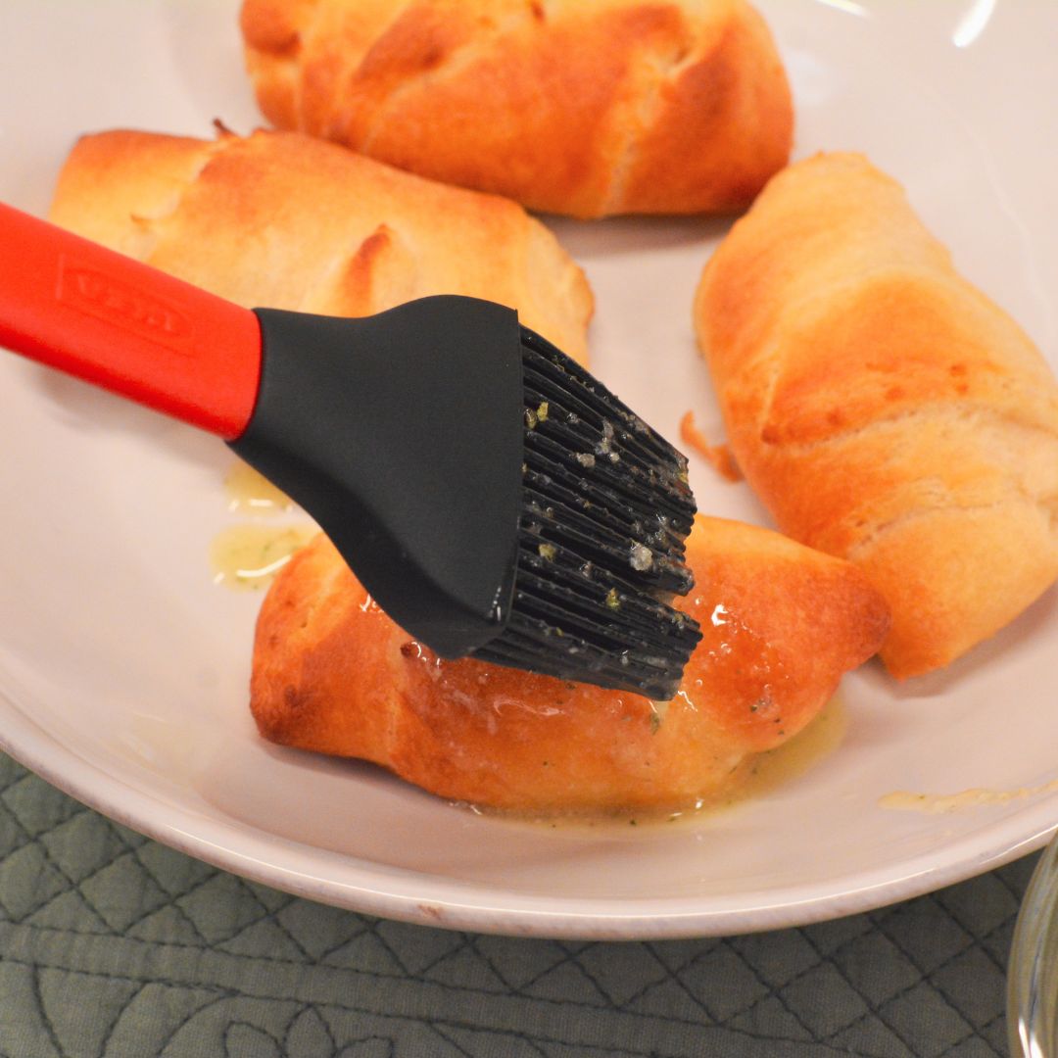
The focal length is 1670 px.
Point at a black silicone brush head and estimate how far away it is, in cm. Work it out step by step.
Location: (483, 489)
Edges: (257, 314), (696, 642)
Span in pixels = sqrt((696 - 257)**2 + (642 - 314)**2) = 548 px
Actual span ~ 7.6 cm
Depth = focal length * actual span / span in pixels = 1670 * 7.6 / 548 = 23.2 cm
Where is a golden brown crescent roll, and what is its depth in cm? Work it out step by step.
Location: (548, 718)
Edges: (252, 708), (882, 639)
Span in pixels = sqrt((882 - 252)**2 + (708 - 639)**2) = 634 px
Actual span ~ 9.9 cm
Depth = focal length * actual span / span in pixels = 1670 * 9.9 / 634 = 26.1 cm
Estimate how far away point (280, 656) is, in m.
0.27
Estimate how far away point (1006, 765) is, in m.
0.26
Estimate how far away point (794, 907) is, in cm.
22.7
